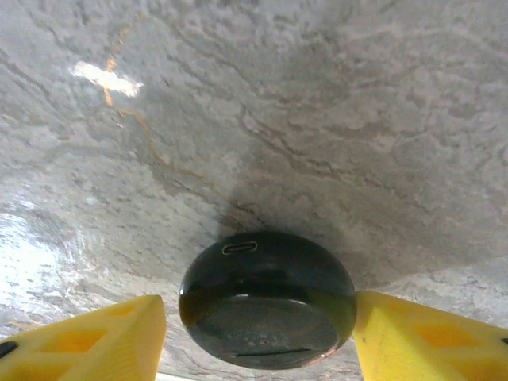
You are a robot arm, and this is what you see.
My hand camera: how far up or down to the black round charging case at pixel (268, 298) from my aim?
=> Up 1.9 cm.
Where does the black round charging case at pixel (268, 298) sit laterally compared with the fingertips?
=> Right 0.2 cm.
